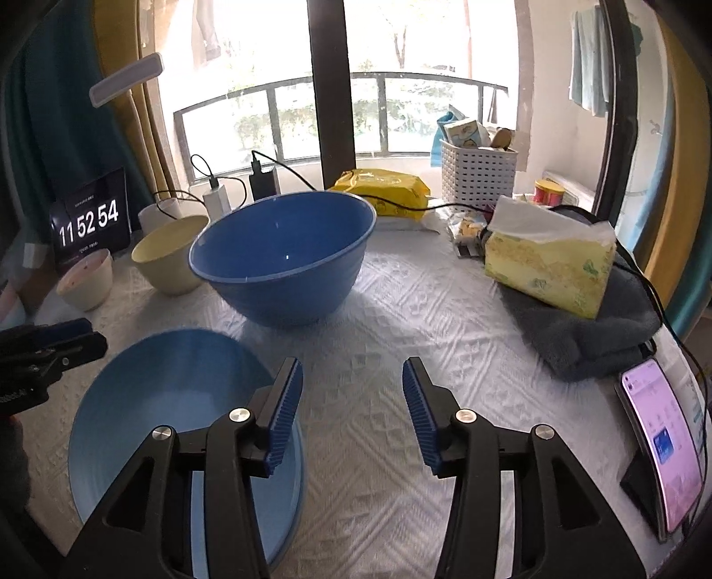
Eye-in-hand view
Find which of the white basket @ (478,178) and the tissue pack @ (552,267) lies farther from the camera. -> In terms of distance to the camera, between the white basket @ (478,178) and the tissue pack @ (552,267) the larger belongs to the white basket.
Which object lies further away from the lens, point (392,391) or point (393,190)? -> Of point (392,391) and point (393,190), the more distant from the viewpoint is point (393,190).
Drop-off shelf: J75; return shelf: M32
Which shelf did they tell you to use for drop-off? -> Shelf J75
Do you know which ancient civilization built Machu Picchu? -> The Inca
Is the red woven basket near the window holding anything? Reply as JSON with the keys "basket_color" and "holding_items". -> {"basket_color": "white", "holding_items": true}
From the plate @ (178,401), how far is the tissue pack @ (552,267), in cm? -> Straight-line distance, the plate @ (178,401) to the tissue pack @ (552,267): 32 cm.
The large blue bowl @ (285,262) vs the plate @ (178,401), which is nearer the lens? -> Weighing the large blue bowl @ (285,262) against the plate @ (178,401) for camera distance, the nearer is the plate.
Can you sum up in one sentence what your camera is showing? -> A table by a window, covered with a pale patterned cloth, holds bowls, a round plate, a tissue pack, a digital clock display, a basket and a phone, with black gripper jaws in the foreground.
